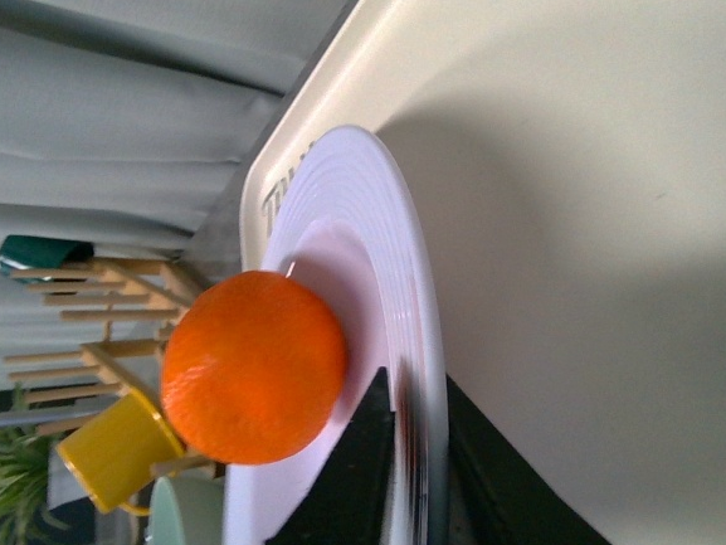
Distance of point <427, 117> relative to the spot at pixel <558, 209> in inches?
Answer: ~2.7 in
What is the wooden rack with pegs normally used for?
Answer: Holding and drying dishes
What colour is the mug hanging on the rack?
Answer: Yellow
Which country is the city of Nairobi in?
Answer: Kenya
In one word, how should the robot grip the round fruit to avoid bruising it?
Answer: Gently
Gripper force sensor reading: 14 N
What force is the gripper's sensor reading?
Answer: The gripper's force sensor is reading 14 N.
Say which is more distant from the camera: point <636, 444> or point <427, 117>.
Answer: Point <427, 117>
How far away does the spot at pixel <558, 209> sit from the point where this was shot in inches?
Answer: ~5.2 in
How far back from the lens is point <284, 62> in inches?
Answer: ~11.7 in
